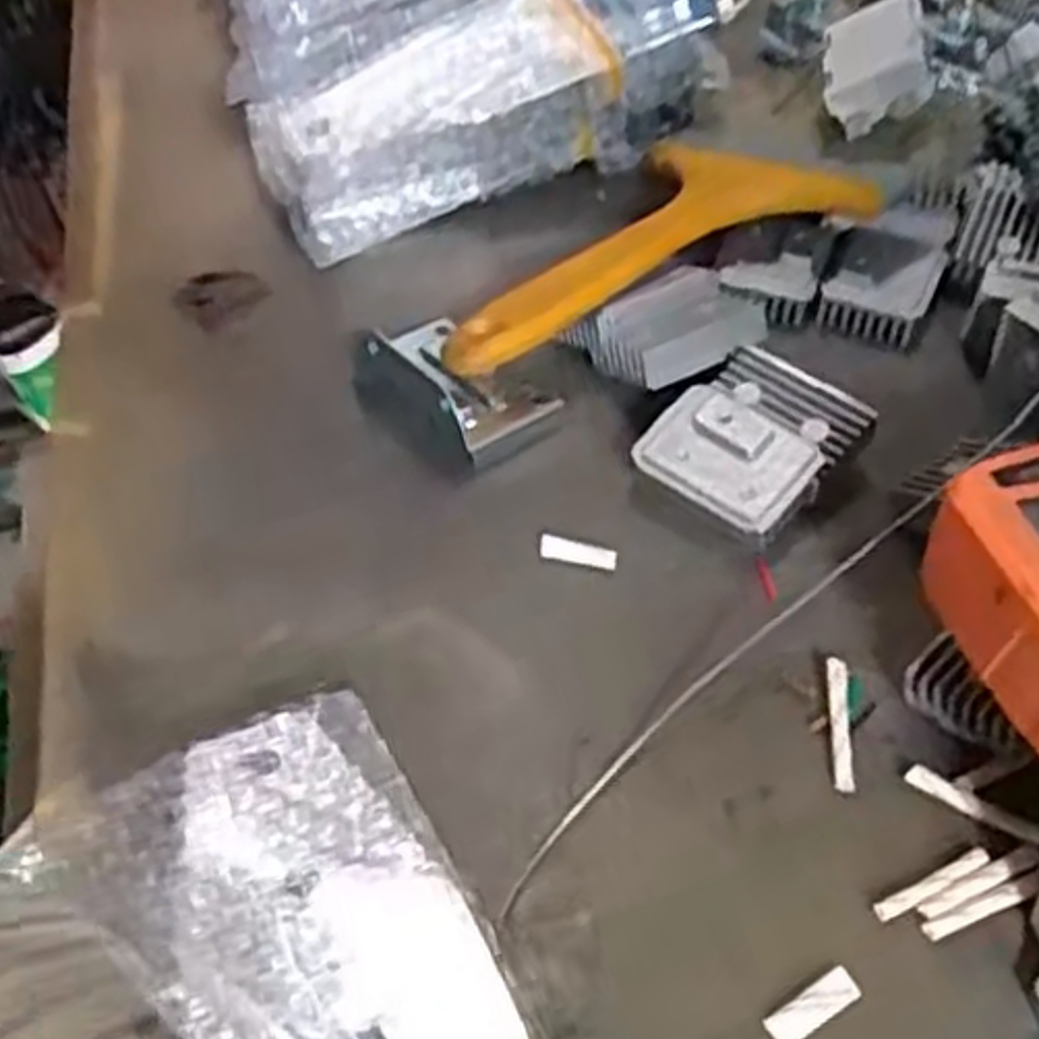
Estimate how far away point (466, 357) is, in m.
0.395
